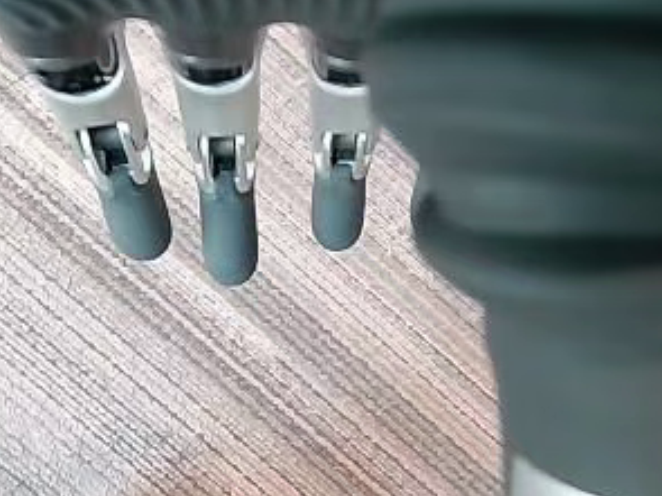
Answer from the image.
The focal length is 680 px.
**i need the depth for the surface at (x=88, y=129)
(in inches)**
5.3 inches

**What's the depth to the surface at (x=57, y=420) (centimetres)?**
42.0 centimetres

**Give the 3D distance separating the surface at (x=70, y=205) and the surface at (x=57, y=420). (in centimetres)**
15.2 centimetres

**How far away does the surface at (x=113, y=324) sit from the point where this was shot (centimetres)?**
45.2 centimetres

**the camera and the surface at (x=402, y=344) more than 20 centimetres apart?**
Yes

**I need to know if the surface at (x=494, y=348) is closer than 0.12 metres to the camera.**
Yes

